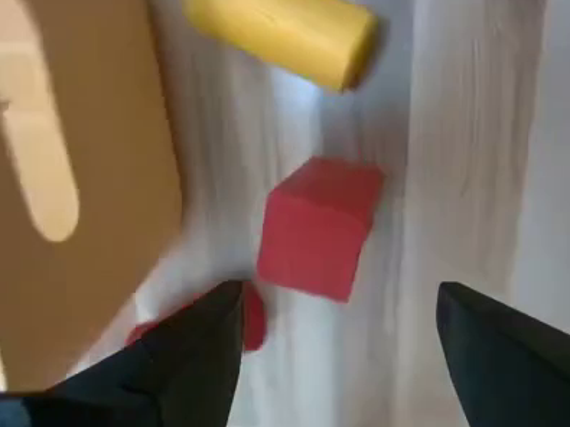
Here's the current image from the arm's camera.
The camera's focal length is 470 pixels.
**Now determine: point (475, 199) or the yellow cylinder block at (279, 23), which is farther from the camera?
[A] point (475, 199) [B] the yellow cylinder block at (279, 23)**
A

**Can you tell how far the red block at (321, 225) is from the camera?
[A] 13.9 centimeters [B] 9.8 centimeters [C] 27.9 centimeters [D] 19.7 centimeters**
A

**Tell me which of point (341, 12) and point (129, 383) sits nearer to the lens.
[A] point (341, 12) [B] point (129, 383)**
B

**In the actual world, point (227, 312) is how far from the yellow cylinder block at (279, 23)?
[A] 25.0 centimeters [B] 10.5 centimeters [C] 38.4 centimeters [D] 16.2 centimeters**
B

